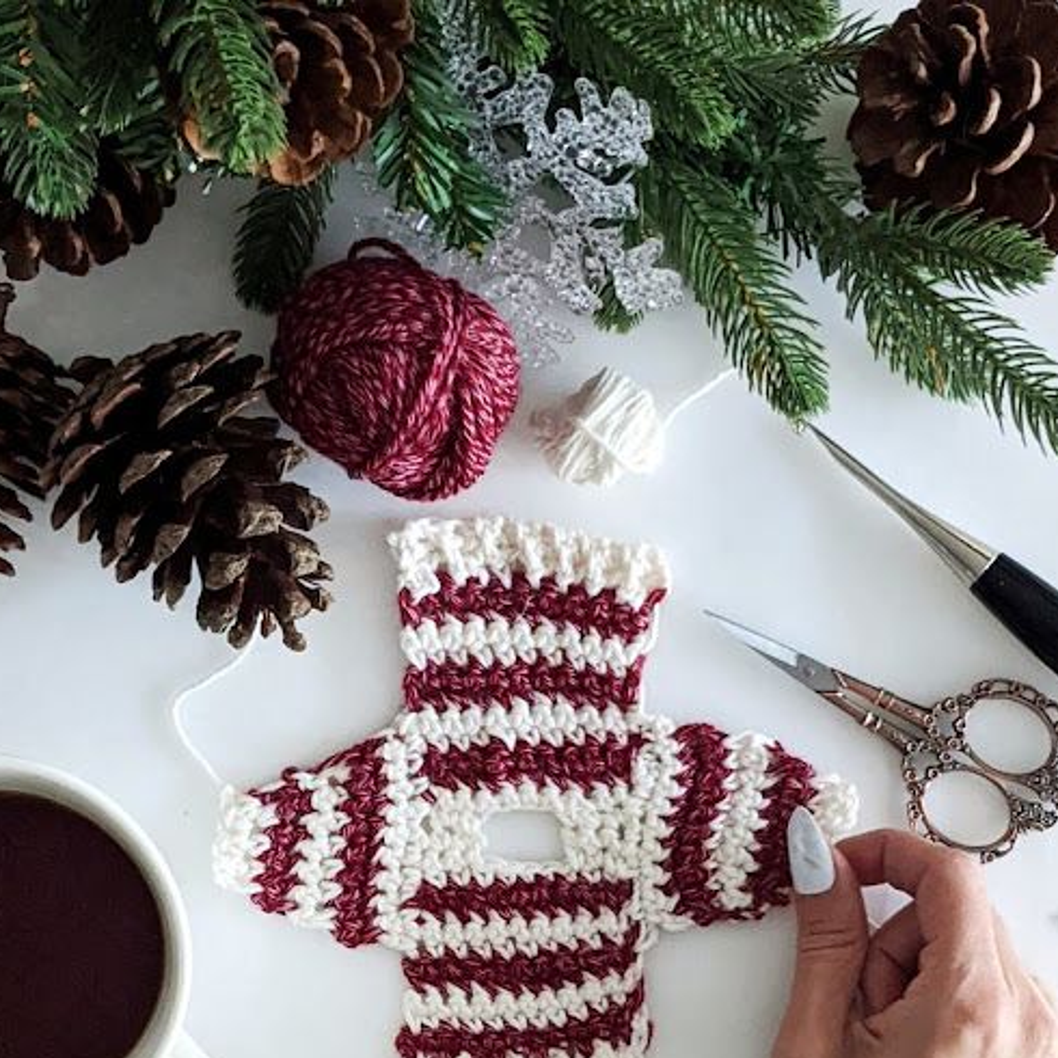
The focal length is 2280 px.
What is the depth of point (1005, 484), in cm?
55.6
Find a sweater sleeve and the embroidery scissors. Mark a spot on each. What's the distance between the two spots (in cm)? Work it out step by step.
Sweater sleeve: pixel (730, 823), depth ≈ 54.6 cm
Embroidery scissors: pixel (940, 743), depth ≈ 54.9 cm
Offset across the image ≈ 5.4 cm
Depth offset = 54.9 - 54.6 = 0.3 cm
Distance = √(offset across the image² + depth offset²) = √(5.4² + 0.3²) = 5.4 cm
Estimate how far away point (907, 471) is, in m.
0.554
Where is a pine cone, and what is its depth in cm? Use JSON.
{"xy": [193, 486], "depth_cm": 48.2}
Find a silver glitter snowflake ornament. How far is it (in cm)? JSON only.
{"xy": [551, 204], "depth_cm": 53.1}
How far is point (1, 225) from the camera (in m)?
0.496
